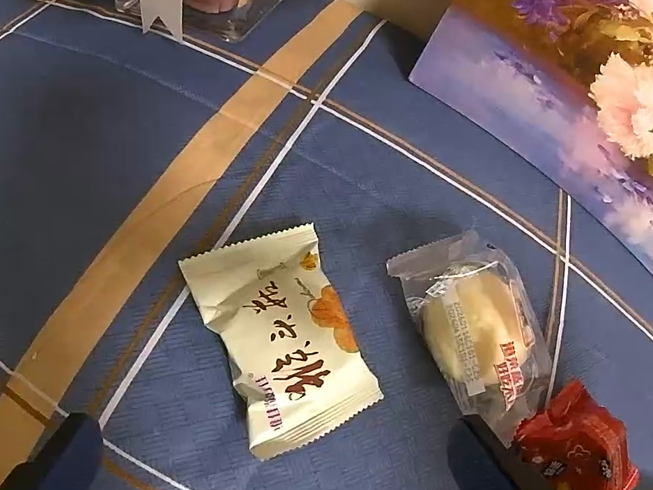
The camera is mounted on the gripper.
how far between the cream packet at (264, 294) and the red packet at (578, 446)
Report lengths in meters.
0.169m

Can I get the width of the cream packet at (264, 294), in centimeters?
5.2cm

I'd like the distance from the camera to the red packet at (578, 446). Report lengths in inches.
6.3in

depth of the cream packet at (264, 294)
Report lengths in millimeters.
178mm

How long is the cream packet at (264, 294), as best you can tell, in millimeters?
88mm

